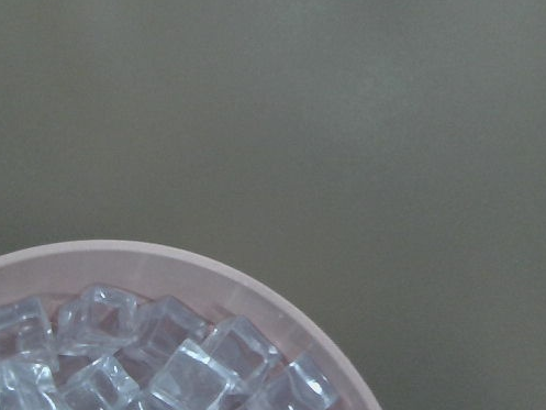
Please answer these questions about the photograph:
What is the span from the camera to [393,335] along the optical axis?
26.0 cm

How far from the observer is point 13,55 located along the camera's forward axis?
0.30 meters

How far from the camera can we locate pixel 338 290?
26.6 centimetres

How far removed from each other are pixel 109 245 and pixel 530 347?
0.22m

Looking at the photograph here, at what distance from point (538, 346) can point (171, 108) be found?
0.772 feet

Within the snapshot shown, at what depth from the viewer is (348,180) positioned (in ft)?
0.93

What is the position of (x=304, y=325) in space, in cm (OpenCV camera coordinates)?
(1.2, 4.4, 18.6)

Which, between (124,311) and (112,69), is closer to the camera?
(124,311)

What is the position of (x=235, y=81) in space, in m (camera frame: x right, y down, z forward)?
(-0.022, -0.072, 0.301)

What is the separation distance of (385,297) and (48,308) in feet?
0.53

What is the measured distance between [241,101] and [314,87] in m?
0.04

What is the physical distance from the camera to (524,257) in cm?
27.6

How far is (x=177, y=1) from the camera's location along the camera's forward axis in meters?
0.32

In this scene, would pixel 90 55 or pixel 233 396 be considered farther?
pixel 90 55

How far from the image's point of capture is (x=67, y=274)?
0.18 m

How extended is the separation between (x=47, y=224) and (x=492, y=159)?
24.8cm

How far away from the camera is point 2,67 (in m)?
0.30

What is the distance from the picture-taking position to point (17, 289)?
0.581 feet

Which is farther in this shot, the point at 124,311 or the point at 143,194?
the point at 143,194

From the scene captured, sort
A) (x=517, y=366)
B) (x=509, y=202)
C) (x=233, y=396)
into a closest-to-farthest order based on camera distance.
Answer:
1. (x=233, y=396)
2. (x=517, y=366)
3. (x=509, y=202)

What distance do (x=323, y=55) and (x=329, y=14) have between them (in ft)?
0.10

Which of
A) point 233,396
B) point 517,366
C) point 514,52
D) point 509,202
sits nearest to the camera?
point 233,396

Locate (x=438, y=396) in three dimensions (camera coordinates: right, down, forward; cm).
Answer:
(8.2, 9.5, 25.2)
